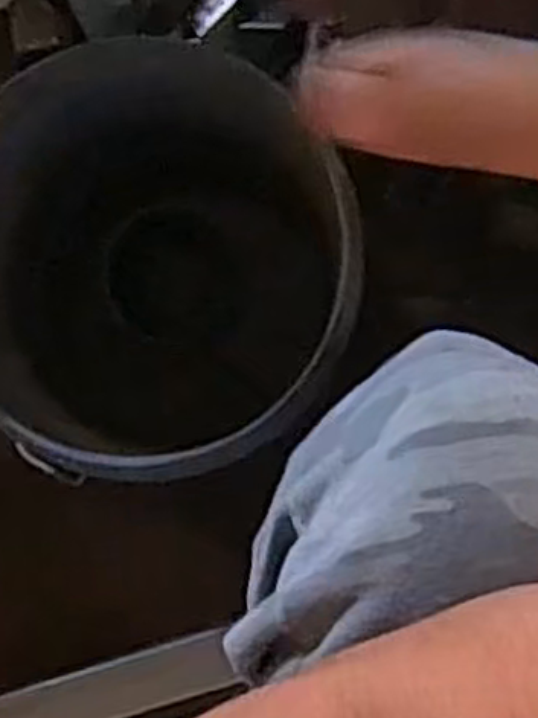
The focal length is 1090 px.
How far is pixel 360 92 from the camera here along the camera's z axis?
0.691ft

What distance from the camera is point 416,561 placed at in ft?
1.153

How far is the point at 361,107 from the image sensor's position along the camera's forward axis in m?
0.211

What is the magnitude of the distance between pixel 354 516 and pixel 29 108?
42.5cm

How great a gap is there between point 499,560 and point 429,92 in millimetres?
182

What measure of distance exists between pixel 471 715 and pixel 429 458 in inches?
4.17

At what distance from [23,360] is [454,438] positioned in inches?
17.35

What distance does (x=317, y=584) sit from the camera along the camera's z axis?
369 millimetres

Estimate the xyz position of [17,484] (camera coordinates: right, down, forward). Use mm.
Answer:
(-189, 93, 812)

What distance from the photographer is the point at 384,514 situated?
14.29 inches

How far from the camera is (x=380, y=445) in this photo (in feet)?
1.227

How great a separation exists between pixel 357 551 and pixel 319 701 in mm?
93

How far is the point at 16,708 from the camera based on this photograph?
0.815m

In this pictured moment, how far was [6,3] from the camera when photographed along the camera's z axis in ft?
2.702

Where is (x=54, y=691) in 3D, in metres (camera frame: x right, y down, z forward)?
(-0.162, 0.249, 0.820)

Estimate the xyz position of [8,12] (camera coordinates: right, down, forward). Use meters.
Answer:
(-0.203, -0.269, 0.827)

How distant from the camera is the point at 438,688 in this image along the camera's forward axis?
278 millimetres
